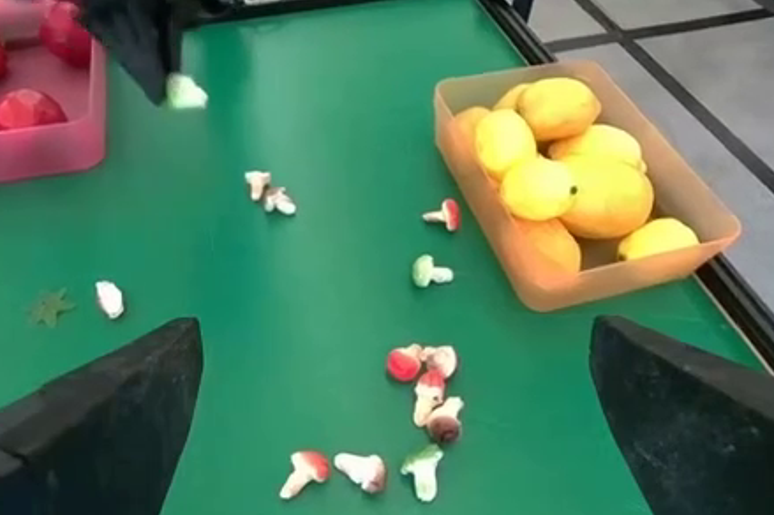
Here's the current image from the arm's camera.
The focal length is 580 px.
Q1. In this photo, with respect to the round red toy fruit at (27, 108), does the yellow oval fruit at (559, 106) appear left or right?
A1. right

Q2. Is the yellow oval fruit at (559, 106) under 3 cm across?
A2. No

